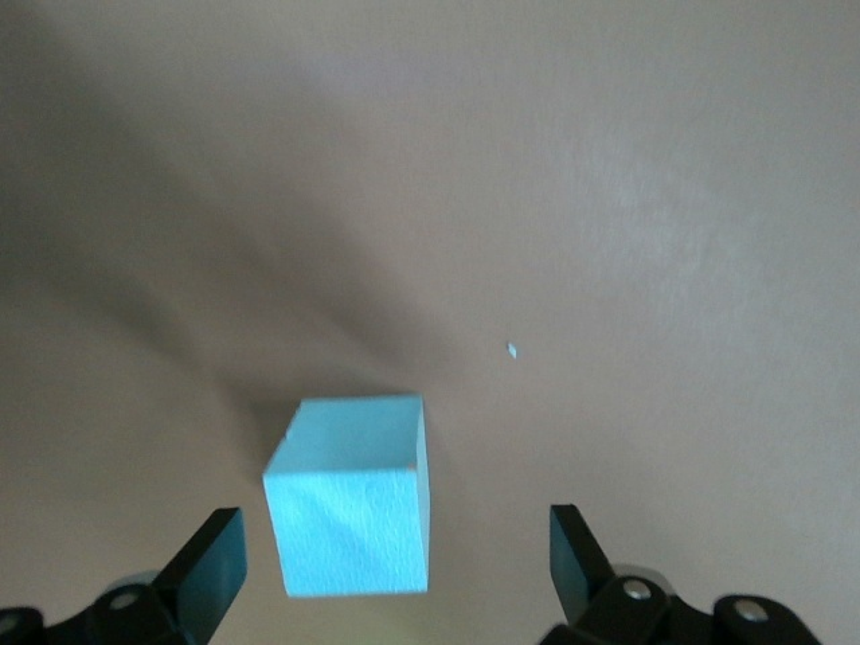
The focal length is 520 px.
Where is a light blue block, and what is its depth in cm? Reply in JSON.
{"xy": [344, 477], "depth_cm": 18.6}
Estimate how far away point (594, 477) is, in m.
0.26
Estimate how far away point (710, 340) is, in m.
0.24
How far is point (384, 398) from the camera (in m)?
0.25
